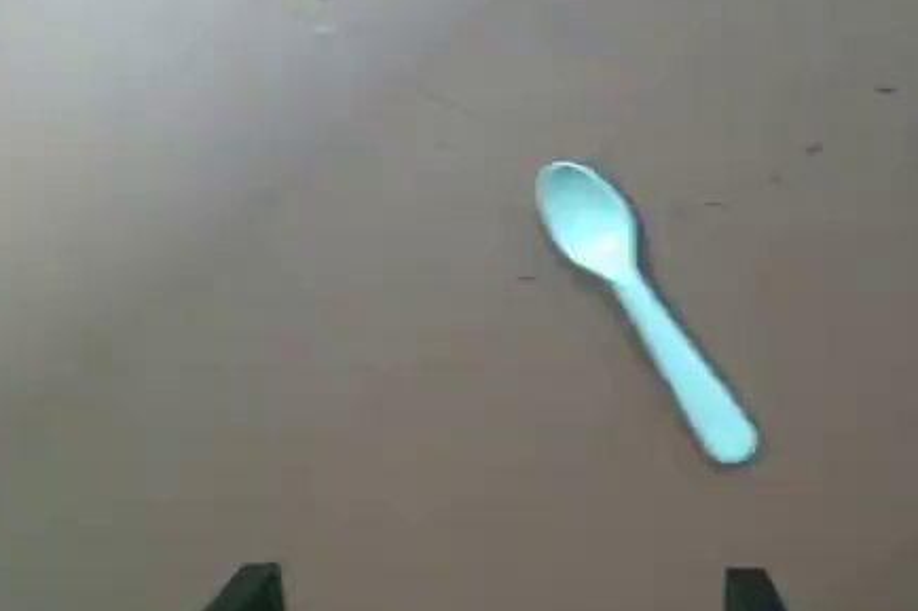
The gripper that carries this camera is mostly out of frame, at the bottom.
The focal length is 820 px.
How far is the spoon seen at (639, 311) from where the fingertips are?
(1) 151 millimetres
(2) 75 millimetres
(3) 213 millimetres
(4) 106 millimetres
3
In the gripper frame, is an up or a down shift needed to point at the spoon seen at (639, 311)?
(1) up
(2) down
1
